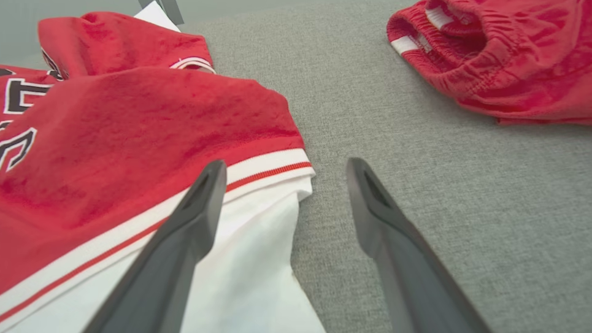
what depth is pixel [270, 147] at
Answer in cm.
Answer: 16.3
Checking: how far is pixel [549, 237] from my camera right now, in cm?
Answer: 13.8
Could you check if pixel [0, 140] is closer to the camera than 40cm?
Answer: yes
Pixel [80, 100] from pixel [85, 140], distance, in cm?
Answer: 2.1
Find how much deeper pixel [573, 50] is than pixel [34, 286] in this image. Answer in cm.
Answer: 3.5
